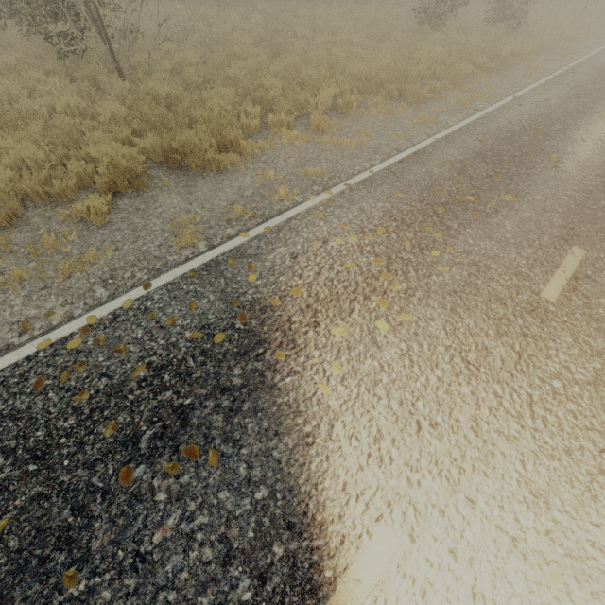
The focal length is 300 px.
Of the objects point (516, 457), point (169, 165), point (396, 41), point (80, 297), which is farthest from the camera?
point (396, 41)

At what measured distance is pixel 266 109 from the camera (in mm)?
8234

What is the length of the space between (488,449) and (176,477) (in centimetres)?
273

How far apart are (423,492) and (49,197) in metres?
6.86

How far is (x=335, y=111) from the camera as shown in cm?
830

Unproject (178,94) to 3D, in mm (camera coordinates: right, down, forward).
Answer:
(-3141, -5268, 7645)

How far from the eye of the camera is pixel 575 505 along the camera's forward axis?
2.52 metres

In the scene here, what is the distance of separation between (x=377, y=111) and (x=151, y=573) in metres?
9.98

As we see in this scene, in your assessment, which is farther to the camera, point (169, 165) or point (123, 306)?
point (169, 165)

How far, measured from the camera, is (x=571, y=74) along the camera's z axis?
11367mm

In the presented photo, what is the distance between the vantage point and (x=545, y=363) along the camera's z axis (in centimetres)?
334

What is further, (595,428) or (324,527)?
(595,428)

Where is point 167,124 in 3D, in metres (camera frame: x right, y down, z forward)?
(-2.92, -3.86, 6.55)

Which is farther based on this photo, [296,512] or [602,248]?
[602,248]

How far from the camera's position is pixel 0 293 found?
3.86 m

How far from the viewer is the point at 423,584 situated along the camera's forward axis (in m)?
2.15

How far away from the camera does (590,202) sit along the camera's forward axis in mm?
5500

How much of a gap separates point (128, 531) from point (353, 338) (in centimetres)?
255

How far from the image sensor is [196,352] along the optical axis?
324 cm

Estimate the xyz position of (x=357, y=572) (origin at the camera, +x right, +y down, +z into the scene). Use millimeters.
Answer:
(396, 1931, 2164)

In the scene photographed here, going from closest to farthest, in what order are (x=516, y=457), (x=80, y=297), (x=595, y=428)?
(x=516, y=457)
(x=595, y=428)
(x=80, y=297)

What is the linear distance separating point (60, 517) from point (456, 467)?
3.19 meters

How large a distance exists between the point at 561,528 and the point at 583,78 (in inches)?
606
